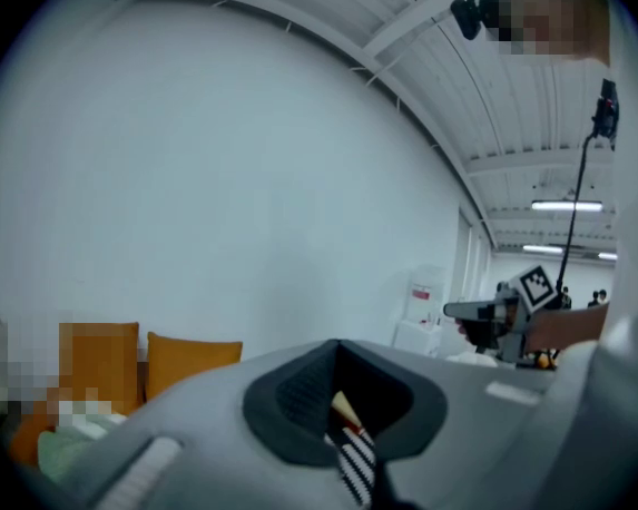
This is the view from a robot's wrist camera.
Give me the direct distance from point 198,247 to point 384,282.
A. 67.9 cm
B. 130.7 cm
B.
From where this photo was taken, how far away is point 469,175?
A. 386.9 cm
B. 787.5 cm
C. 190.1 cm
D. 1602.9 cm
C.
Between point 193,301 and point 323,283, what's the distance?
A. 136.9 cm
B. 72.4 cm
C. 38.3 cm
B.
Which is the more faraway one, point 218,193 or point 323,283?
A. point 218,193
B. point 323,283
B.
